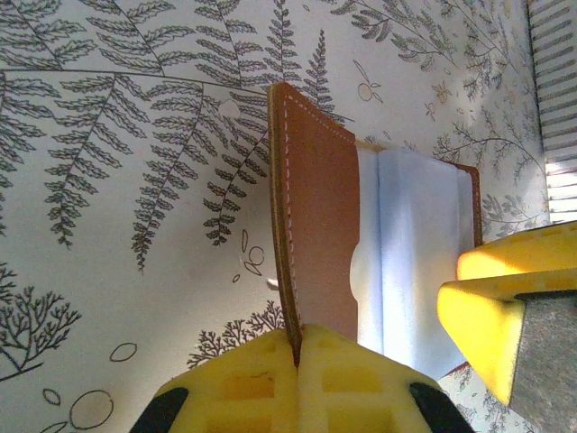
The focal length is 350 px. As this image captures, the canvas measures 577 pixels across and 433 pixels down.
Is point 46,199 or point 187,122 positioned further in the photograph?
point 187,122

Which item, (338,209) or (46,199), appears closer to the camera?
(46,199)

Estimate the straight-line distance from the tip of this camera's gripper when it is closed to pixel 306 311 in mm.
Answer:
9

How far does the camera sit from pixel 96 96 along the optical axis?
0.088 metres

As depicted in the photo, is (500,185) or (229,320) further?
(500,185)

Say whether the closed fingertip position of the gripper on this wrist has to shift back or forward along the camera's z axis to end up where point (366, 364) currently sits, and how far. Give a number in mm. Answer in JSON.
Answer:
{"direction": "back", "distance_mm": 23}

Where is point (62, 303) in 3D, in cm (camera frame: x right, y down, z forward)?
(-5.3, 2.0, 8.1)

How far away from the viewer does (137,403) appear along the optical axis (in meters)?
0.089

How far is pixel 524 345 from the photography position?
10.2cm

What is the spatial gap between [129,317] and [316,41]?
0.384 ft

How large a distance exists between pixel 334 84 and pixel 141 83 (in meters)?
0.076

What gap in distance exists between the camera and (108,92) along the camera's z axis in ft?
0.295

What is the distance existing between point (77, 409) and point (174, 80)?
0.289ft

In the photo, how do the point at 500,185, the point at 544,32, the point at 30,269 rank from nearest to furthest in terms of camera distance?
1. the point at 30,269
2. the point at 500,185
3. the point at 544,32

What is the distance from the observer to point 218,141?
108 millimetres

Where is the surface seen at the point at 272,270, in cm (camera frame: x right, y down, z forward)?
(-0.6, 1.8, 11.7)

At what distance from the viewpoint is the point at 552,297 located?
9.6 centimetres

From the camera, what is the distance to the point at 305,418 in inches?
2.14

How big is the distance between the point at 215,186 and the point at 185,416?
2.58 inches

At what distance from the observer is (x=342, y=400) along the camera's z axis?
0.193 ft

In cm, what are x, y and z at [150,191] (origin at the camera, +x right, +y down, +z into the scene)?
(-3.8, -0.7, 9.5)

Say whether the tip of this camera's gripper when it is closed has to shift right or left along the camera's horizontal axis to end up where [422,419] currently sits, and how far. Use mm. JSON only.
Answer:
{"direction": "right", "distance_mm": 18}

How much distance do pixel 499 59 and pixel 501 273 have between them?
16.2 cm

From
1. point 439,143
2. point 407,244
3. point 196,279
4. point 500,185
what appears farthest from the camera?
point 500,185

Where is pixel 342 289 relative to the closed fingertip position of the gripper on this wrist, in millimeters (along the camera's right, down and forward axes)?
(16, -10, 27)

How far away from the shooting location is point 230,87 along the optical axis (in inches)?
4.39

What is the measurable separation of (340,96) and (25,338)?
12.6 centimetres
